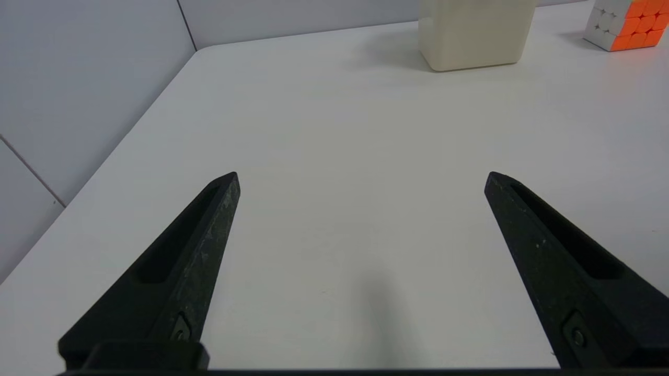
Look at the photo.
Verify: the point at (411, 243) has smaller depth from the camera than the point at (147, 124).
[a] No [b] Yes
b
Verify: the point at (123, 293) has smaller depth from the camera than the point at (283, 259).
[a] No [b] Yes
b
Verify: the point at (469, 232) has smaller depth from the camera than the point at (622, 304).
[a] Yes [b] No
b
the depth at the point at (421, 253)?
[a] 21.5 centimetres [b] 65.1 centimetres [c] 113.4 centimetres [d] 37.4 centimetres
a
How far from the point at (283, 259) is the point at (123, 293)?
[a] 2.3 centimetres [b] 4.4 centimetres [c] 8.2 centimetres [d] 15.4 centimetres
d
